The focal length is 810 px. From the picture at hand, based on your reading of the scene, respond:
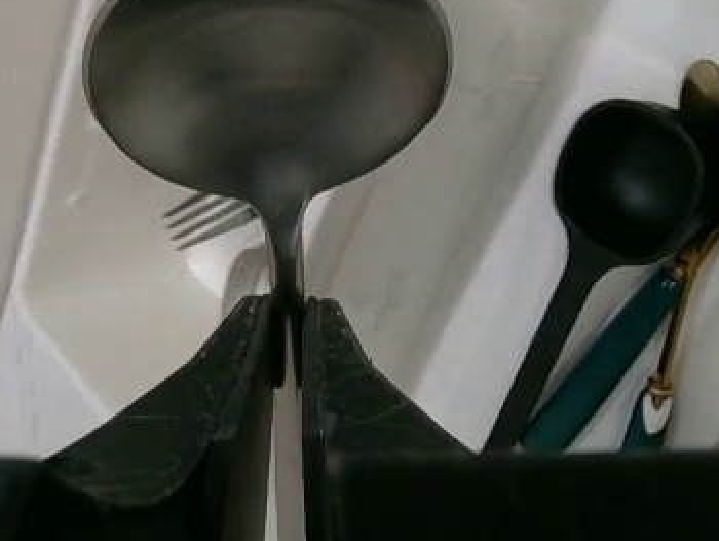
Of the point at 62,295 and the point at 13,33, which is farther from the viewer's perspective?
the point at 13,33

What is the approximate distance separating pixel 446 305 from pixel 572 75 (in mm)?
98

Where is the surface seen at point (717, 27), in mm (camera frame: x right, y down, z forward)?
(106, -72, 239)

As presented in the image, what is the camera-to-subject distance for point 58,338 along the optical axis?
0.343 m

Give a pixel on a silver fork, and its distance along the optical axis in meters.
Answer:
(192, 217), 0.384 meters

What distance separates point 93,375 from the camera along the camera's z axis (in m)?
0.332

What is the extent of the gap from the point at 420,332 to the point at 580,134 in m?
0.112

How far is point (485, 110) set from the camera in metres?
0.266

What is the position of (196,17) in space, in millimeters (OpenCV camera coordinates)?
(-22, -34, 106)

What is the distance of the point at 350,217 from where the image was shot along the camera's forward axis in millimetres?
243

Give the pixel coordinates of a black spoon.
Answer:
[621,179]

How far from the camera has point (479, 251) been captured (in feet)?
0.988

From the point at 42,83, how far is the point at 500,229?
0.315 metres

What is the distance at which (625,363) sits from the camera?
10.21 inches

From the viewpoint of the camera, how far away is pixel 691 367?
0.837 ft

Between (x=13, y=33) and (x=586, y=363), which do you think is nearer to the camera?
(x=586, y=363)

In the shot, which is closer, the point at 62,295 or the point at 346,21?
the point at 346,21

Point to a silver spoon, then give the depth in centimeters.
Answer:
(268, 64), 11.3 centimeters

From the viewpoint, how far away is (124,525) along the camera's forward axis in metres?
0.044

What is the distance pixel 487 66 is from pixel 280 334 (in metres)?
0.139
